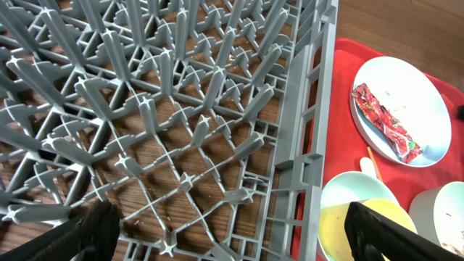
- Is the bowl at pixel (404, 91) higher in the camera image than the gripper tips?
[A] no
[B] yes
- B
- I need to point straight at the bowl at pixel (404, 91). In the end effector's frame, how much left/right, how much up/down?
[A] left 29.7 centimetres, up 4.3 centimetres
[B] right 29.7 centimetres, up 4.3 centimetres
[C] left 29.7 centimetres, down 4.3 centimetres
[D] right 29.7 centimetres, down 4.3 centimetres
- D
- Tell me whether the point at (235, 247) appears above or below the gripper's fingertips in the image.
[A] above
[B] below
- B
